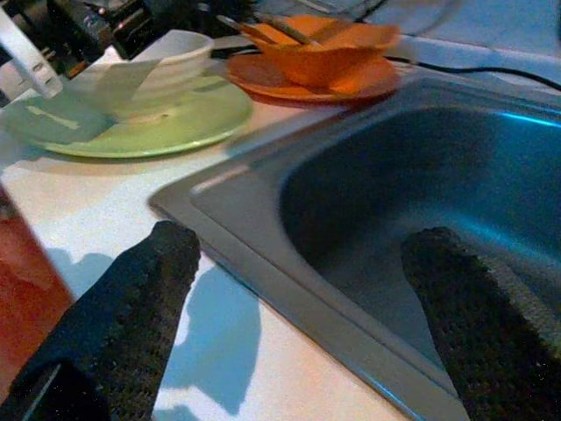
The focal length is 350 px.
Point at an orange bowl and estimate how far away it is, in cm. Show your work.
Location: (302, 61)
Edge pixels: (256, 44), (371, 58)
Size in the image = sqrt((371 - 256)^2 + (58 - 44)^2) = 116 px
Actual size: about 12.7 cm
Distance = focal length * actual size / size in the image = 350 * 12.7 / 116 = 38.3 cm
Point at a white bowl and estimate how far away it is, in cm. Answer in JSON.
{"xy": [135, 91], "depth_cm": 29.2}
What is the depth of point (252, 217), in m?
0.23
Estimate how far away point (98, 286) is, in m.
0.07
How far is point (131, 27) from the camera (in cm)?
22.6
